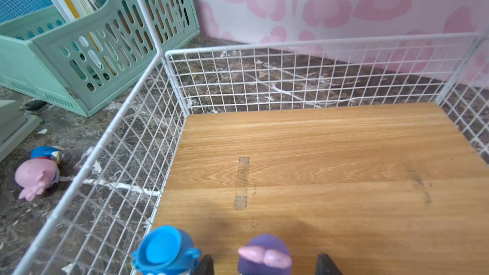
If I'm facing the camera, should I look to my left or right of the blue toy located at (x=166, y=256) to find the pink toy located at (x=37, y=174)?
right
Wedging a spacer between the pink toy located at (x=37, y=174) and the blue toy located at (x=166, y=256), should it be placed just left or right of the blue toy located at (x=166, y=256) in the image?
left
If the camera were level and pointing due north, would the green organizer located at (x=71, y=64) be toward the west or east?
west
